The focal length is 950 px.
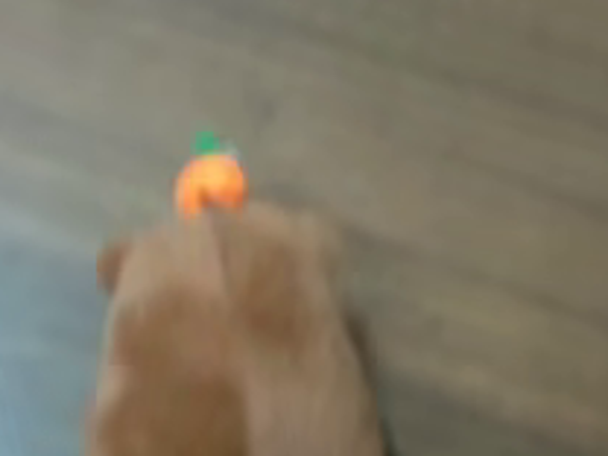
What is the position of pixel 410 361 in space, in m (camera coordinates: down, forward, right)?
(0.048, 0.336, 0.039)

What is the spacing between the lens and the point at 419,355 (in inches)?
13.30

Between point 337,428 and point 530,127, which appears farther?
point 530,127

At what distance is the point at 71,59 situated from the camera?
0.390 m

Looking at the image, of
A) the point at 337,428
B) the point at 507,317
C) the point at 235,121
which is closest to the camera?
the point at 337,428

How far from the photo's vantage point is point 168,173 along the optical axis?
0.367m

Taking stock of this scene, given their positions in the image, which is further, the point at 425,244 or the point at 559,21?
the point at 559,21

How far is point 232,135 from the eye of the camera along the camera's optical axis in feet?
1.246

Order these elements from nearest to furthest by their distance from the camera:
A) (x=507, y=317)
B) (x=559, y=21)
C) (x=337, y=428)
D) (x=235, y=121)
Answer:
(x=337, y=428) → (x=507, y=317) → (x=235, y=121) → (x=559, y=21)

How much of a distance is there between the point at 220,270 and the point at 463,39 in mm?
219

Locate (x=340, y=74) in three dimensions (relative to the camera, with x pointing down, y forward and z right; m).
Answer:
(-0.062, 0.403, 0.017)

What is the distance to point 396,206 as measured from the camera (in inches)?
14.61

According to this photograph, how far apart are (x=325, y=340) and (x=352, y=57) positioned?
190 mm

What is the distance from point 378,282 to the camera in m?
0.352

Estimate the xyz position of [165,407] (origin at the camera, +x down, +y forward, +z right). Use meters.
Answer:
(0.044, 0.234, -0.032)

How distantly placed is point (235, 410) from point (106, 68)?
0.198m

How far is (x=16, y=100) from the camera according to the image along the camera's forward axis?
0.377 metres

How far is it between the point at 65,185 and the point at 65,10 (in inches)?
3.23

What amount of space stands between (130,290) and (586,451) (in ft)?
0.559

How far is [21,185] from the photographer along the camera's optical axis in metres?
0.358

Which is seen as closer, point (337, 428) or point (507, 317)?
point (337, 428)

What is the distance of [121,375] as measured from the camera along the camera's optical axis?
0.797 feet

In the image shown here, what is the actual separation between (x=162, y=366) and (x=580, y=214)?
20.8 centimetres
